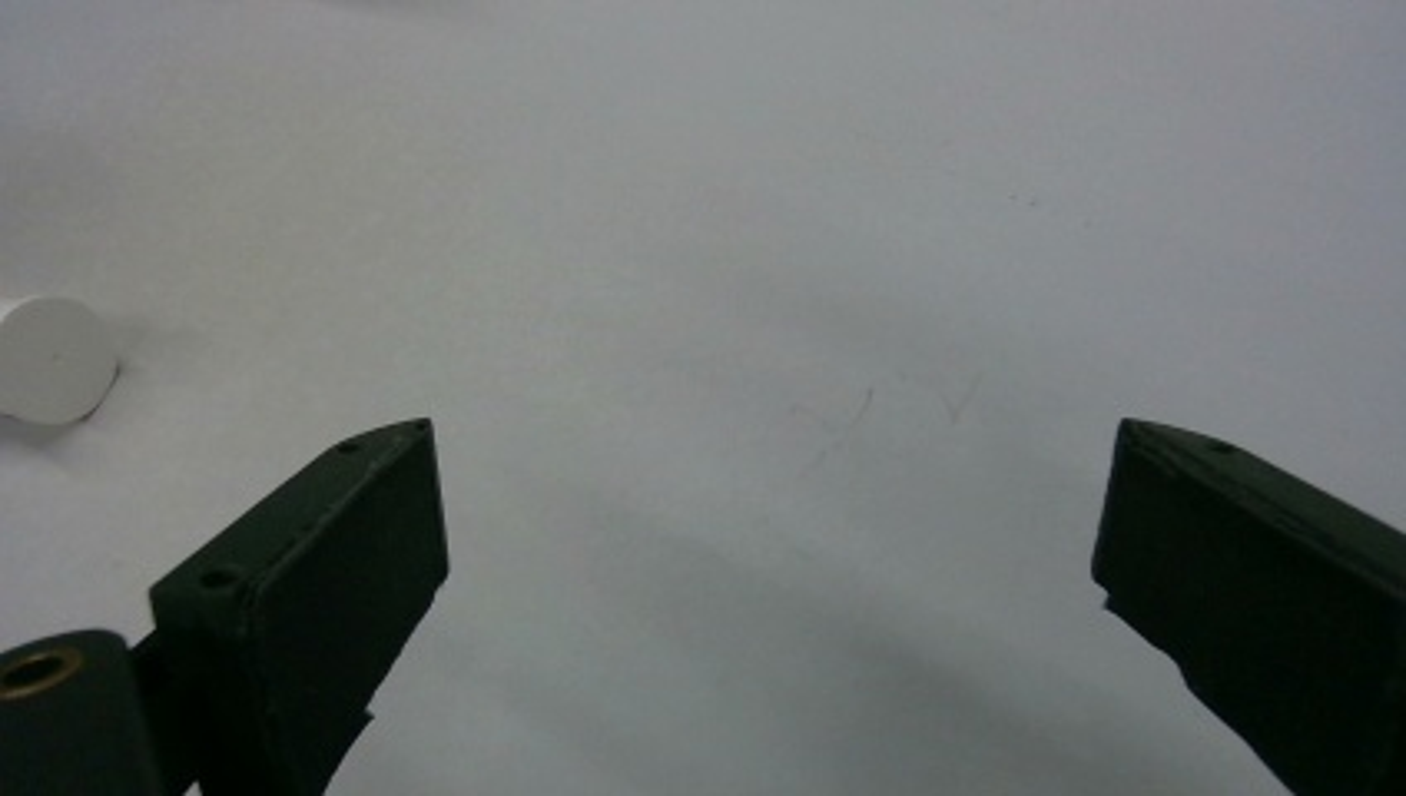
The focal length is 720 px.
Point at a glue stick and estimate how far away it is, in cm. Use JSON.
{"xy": [51, 356], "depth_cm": 14.7}
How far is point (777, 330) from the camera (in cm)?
16.8
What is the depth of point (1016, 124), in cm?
21.0
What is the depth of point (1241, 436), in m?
0.15
